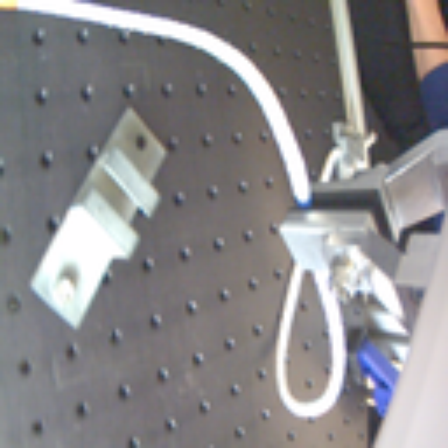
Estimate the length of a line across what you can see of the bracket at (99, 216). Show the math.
Physical size: about 3.2 cm
Edge pixels: (75, 203), (137, 237)
Apparent size = sqrt((137 - 75)^2 + (237 - 203)^2) = 71 px
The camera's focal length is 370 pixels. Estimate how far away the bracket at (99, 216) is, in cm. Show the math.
Depth = focal length * physical size / apparent size = 370 * 3.2 / 71 = 16.7 cm
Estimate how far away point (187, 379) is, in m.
0.225
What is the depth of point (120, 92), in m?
0.203
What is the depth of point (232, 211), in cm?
25.1
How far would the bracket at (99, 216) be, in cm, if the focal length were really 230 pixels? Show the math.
Depth = focal length * physical size / apparent size = 230 * 3.2 / 71 = 10.4 cm
